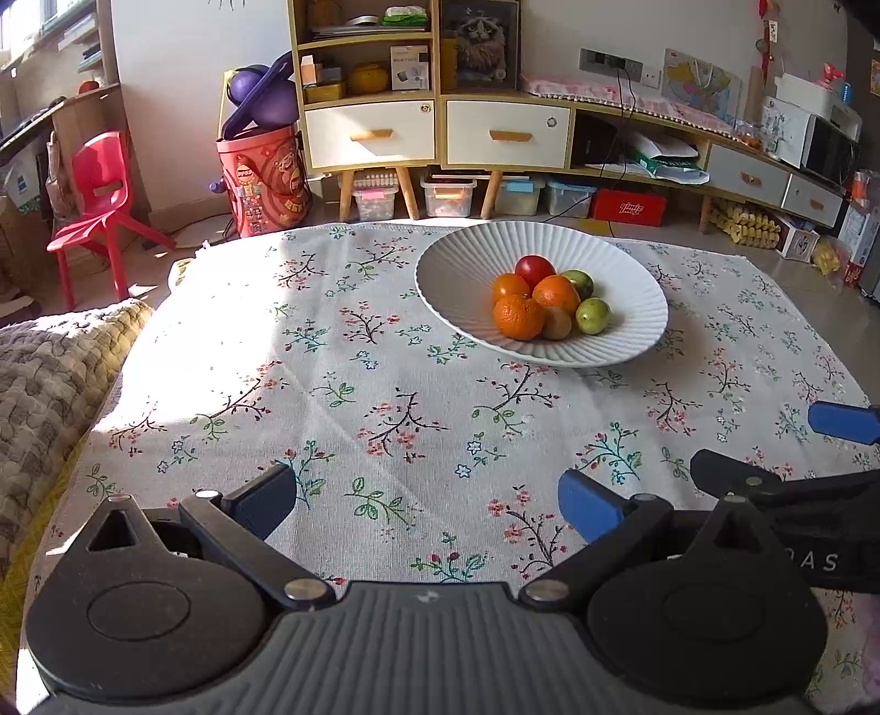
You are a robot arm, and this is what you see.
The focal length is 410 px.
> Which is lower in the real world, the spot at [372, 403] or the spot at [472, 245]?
spot at [372, 403]
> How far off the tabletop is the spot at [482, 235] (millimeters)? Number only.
32
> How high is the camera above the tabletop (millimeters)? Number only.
207
